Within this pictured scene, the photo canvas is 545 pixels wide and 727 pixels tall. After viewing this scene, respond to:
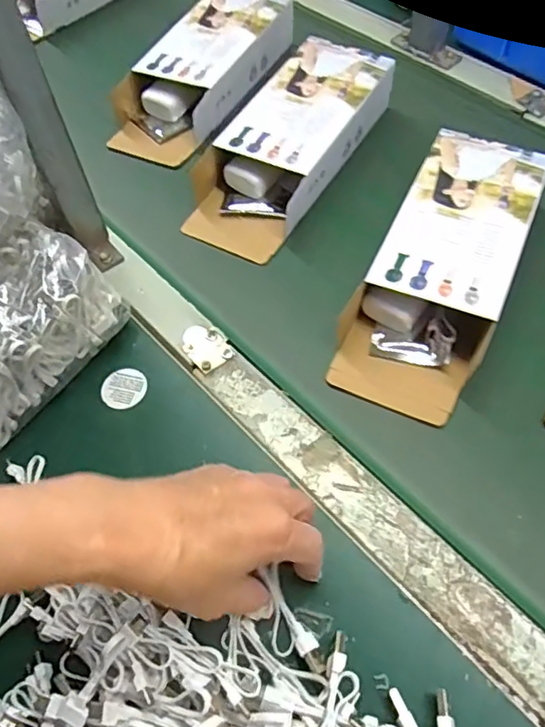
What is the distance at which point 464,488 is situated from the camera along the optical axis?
0.388 metres

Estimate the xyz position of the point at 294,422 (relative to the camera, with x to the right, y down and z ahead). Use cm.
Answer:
(1.6, 4.3, 41.4)

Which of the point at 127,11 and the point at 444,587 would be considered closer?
the point at 444,587

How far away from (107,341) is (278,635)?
9.79 inches

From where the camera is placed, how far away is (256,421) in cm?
41.6

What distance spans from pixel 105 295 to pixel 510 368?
0.313 meters

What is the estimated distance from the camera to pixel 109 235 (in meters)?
0.511

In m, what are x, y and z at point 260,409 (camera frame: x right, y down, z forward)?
(-0.009, 0.034, 0.421)

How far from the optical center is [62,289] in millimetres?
375

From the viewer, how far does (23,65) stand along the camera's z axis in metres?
0.368

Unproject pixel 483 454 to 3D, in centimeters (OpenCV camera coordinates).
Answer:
(15.0, 6.4, 39.9)

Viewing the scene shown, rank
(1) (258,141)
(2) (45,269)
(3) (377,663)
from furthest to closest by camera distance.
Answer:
(1) (258,141)
(2) (45,269)
(3) (377,663)

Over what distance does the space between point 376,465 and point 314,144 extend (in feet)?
0.953

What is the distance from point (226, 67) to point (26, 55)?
25.0cm

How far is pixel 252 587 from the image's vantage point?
309 millimetres

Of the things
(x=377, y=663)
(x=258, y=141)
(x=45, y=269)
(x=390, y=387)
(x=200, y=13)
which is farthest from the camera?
(x=200, y=13)

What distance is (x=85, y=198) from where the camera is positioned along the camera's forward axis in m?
0.470

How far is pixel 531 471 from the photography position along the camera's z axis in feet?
1.274

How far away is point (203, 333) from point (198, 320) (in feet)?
0.050

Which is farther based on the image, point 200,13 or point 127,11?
point 127,11

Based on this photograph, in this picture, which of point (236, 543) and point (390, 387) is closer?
point (236, 543)

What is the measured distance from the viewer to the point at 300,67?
558mm

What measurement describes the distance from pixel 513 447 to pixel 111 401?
294 millimetres
